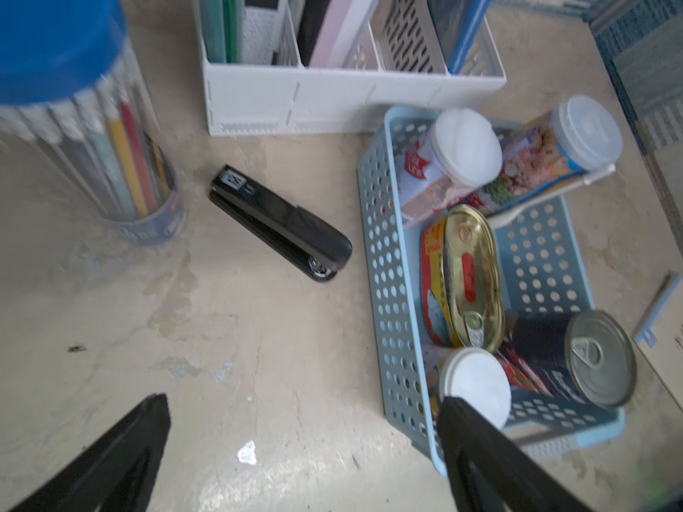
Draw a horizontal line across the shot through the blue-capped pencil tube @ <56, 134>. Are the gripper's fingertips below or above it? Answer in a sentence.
The gripper's fingertips appear below the blue-capped pencil tube @ <56, 134> in the shot.
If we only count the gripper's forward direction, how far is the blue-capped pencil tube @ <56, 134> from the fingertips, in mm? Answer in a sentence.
The blue-capped pencil tube @ <56, 134> lies ahead of the gripper tips, along the gripper axis, by 54 mm.
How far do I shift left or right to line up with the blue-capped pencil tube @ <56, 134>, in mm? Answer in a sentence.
The TCP must translate sideways to align with the blue-capped pencil tube @ <56, 134>, by 96 mm to the left.
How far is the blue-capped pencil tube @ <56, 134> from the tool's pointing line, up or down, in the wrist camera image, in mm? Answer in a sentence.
Relative to where the jaws point in the wrist view, the blue-capped pencil tube @ <56, 134> is 75 mm up.
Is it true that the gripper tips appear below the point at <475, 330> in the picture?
Yes.
